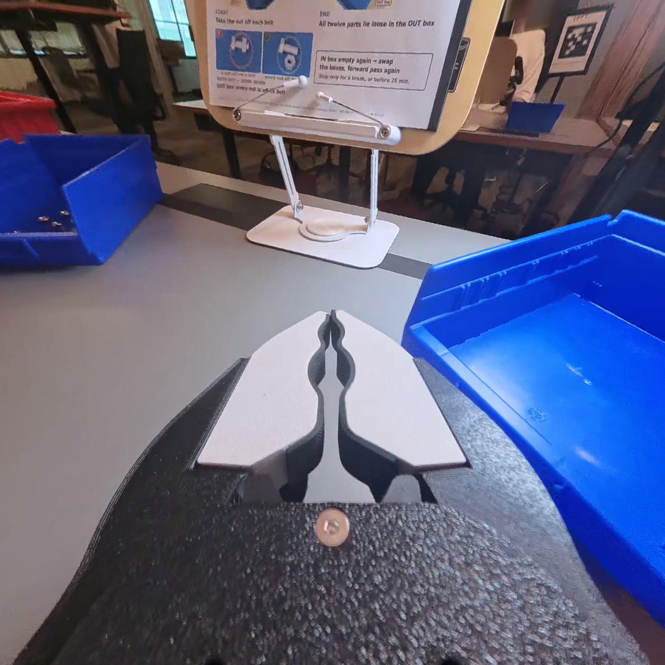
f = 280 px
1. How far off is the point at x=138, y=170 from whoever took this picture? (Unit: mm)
471 mm
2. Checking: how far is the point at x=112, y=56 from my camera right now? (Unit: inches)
104.0 in
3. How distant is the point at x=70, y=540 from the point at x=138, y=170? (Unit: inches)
20.8 in
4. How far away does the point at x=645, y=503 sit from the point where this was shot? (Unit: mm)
190 mm
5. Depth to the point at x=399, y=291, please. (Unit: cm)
36.2 cm
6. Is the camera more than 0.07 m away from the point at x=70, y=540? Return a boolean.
True
